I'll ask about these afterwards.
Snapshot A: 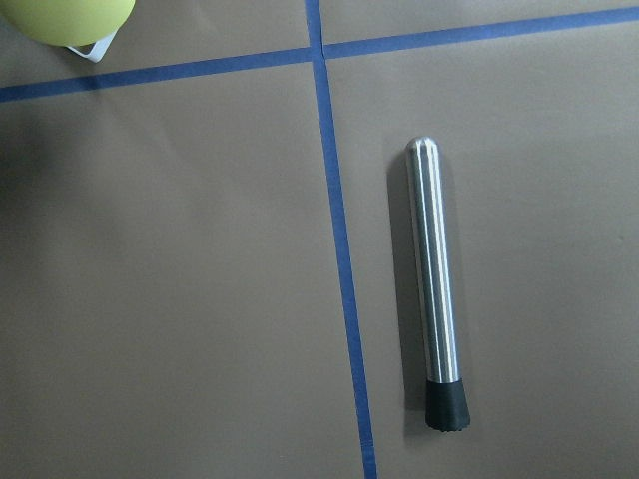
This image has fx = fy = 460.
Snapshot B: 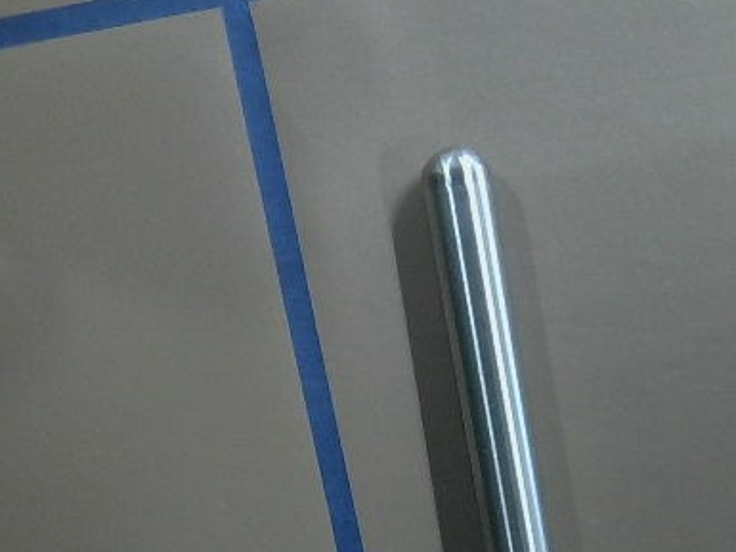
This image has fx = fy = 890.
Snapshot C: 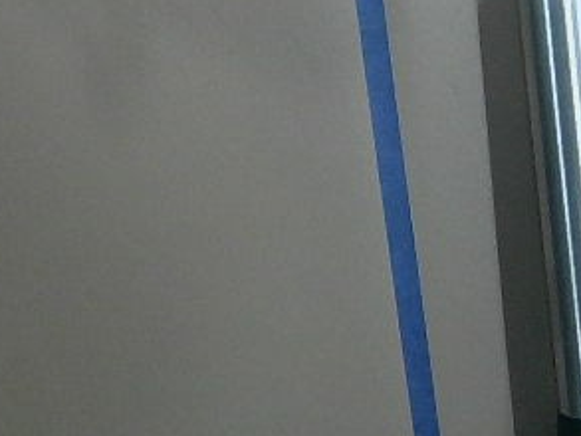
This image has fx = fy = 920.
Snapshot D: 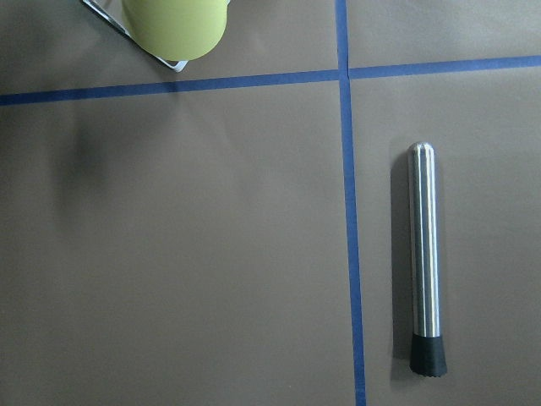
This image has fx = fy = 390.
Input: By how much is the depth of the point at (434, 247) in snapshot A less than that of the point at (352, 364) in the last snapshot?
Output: 2.0 inches
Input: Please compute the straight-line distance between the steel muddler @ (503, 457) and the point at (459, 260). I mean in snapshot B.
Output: 2.8 inches
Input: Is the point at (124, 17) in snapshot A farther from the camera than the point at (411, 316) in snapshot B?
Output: No
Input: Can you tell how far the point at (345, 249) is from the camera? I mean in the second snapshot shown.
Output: 12.6 inches
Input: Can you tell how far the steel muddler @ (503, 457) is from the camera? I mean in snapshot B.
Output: 12.1 inches
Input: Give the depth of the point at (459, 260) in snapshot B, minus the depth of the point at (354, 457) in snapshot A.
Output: -2.0 inches
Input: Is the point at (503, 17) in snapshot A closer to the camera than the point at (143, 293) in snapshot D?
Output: Yes
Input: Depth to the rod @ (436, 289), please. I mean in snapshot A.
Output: 12.8 inches
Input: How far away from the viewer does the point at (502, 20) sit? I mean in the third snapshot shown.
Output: 12.8 inches
